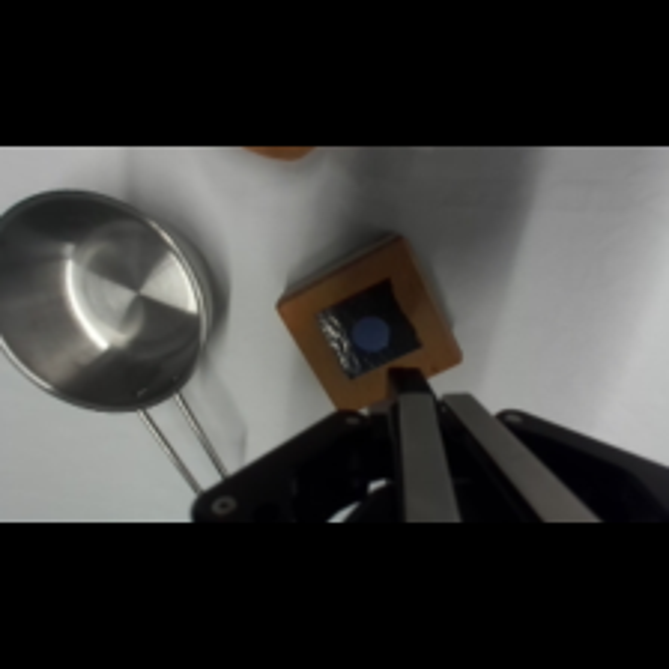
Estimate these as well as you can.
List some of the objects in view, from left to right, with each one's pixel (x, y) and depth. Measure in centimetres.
1. stainless steel pot: [103, 306], 26.4 cm
2. wooden square block: [392, 258], 21.3 cm

